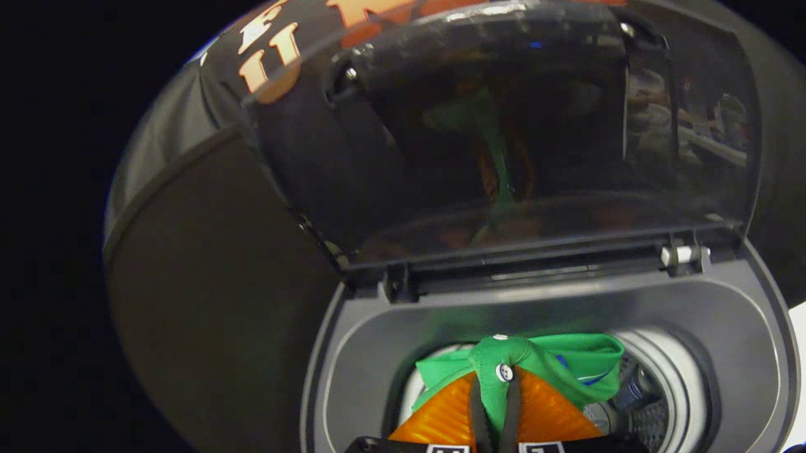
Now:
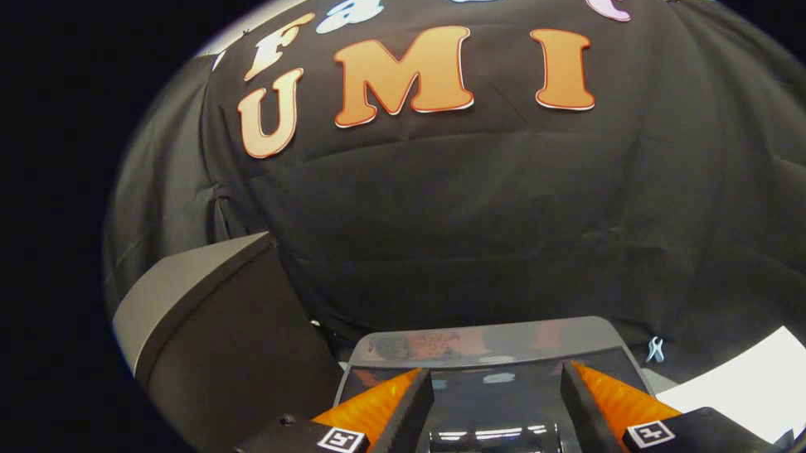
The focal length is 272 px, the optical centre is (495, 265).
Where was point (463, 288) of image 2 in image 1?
hidden
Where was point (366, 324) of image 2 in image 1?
hidden
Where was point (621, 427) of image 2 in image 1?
on the gripper
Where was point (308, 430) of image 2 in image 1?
on the gripper
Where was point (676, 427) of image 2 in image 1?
on the gripper
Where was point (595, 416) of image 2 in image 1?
on the gripper
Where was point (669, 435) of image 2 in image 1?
on the gripper
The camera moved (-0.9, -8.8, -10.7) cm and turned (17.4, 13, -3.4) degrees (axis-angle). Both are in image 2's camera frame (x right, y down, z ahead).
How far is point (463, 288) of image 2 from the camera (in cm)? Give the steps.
Same point in image 1: hidden, so can't triangulate
Estimated depth: about 87.8 cm
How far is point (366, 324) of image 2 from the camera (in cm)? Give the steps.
Same point in image 1: hidden, so can't triangulate
Estimated depth: about 100.5 cm
